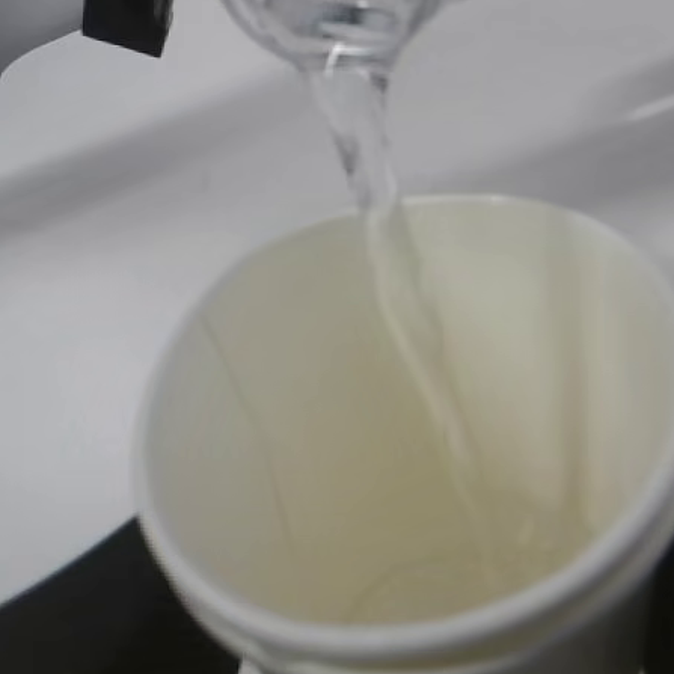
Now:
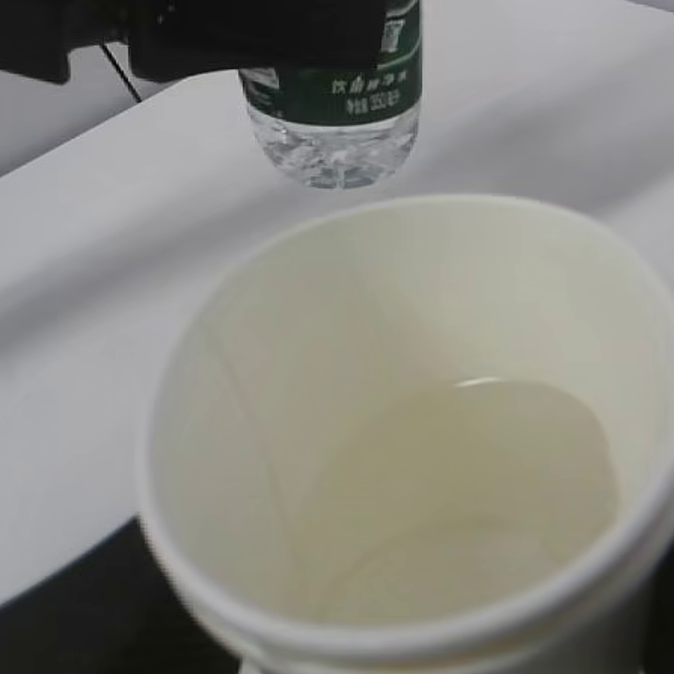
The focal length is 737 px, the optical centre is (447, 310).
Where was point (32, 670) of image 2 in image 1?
on the gripper
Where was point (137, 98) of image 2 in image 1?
out of view
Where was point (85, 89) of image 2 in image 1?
out of view
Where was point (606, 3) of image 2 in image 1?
out of view
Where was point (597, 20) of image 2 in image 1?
out of view
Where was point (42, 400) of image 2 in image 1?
[237, 215]
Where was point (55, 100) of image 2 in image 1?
out of view
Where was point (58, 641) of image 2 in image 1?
on the gripper
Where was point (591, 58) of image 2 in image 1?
out of view
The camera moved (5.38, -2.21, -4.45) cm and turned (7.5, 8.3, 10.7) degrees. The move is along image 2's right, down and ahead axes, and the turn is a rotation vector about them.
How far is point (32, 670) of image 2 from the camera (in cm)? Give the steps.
Same point in image 1: it moves with the camera, so can't triangulate
Depth ≈ 6.3 cm
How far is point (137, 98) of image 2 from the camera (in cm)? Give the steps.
Same point in image 1: out of view, so can't triangulate
Depth ≈ 67.1 cm
